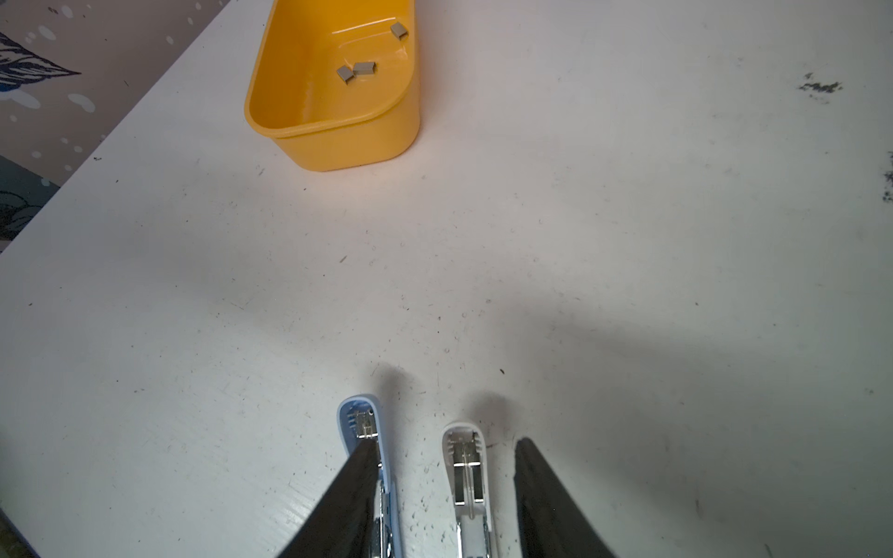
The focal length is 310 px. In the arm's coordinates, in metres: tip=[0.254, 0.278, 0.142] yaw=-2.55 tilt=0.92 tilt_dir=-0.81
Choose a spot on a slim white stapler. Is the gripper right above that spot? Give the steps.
Slim white stapler: at (466, 464)
Where the gripper would land: (482, 439)
Offset right in the picture ~ -0.010 m
Offset up in the picture ~ -0.014 m
Picture right, in the arm's axes = (cos(yaw), sin(yaw)) = (cos(-2.55), sin(-2.55)) = (-0.830, -0.558)
Picture up, in the arm's axes = (-sin(yaw), cos(yaw)) = (0.558, -0.830)
Move = offset right * picture right + offset up * picture up = -0.010 * (-0.830, -0.558) + (-0.014) * (0.558, -0.830) = (0.000, 0.017) m
Goal = tip + move = (0.254, 0.278) + (0.000, 0.017) = (0.254, 0.295) m
Length of the move = sqrt(0.000**2 + 0.017**2) = 0.017 m
Lined up (within 0.02 m)? 0.017 < 0.02, so yes
